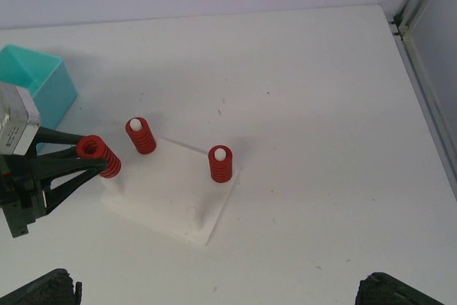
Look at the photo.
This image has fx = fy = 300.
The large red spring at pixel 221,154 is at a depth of 37.3 centimetres.
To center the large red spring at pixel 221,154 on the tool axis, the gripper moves 1.0 centimetres to the right and 6.0 centimetres down.
